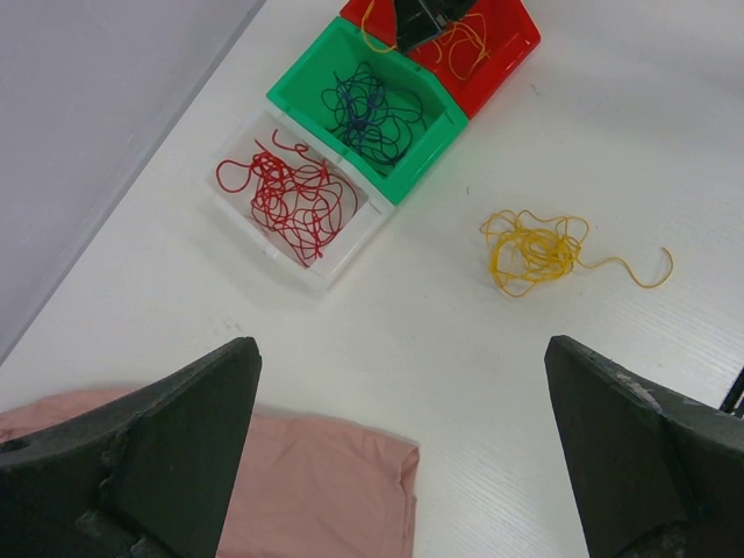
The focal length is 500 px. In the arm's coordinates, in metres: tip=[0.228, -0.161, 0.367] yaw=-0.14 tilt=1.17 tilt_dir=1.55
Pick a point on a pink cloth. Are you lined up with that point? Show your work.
Pink cloth: at (322, 502)
Spot straight below the gripper: (502, 396)
Error right in the image ≈ -0.177 m
Error up in the image ≈ -0.100 m
Image right, in the arm's axes = (cos(yaw), sin(yaw)) = (cos(-0.14), sin(-0.14)) = (0.990, -0.140)
Image up, in the arm's axes = (-sin(yaw), cos(yaw)) = (0.140, 0.990)
Move = error right * image right + error up * image up = -0.177 * (0.990, -0.140) + (-0.100) * (0.140, 0.990) = (-0.189, -0.074) m
Target = tip + move = (0.228, -0.161) + (-0.189, -0.074) = (0.039, -0.235) m
Length of the move = sqrt((-0.189)^2 + (-0.074)^2) = 0.203 m
Lined up (within 0.02 m)? 0.203 >= 0.02, so no
